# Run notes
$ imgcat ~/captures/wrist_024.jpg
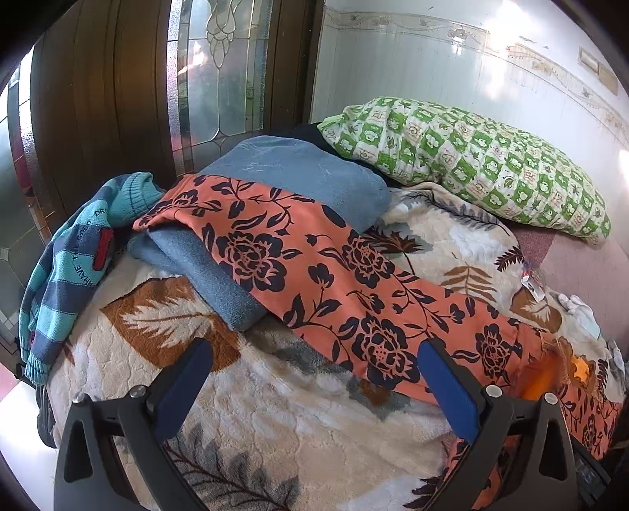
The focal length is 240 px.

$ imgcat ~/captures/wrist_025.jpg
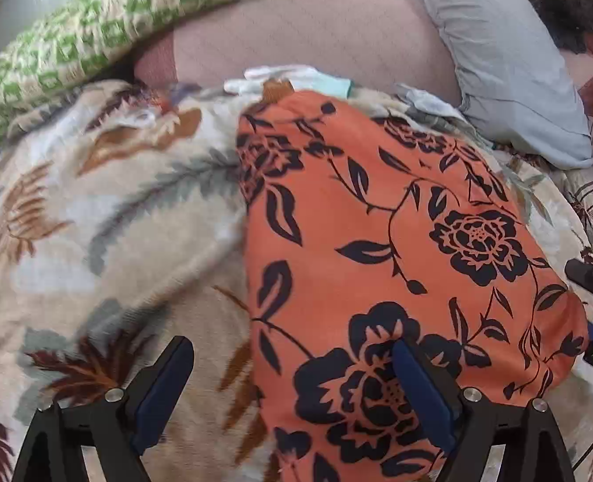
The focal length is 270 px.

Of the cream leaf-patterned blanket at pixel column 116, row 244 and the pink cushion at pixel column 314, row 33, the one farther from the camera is the pink cushion.
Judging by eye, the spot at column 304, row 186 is 0.144 meters from the camera.
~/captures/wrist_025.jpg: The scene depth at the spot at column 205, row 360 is 0.141 meters.
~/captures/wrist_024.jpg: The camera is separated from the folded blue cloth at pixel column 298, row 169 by 0.320 meters.
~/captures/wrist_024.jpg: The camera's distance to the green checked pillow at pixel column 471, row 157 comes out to 0.317 meters.
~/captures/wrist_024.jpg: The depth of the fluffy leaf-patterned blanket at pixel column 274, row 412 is 0.160 meters.
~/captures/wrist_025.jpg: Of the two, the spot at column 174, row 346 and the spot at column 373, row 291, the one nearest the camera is the spot at column 174, row 346.
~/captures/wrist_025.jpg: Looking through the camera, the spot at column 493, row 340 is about 0.106 meters away.
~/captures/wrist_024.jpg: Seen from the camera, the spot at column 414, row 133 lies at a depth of 0.342 meters.
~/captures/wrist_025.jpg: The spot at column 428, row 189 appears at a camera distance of 0.173 meters.
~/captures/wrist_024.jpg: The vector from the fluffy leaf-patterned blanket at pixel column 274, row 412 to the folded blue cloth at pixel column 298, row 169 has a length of 0.299 meters.
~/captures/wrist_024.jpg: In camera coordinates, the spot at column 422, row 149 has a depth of 0.351 meters.
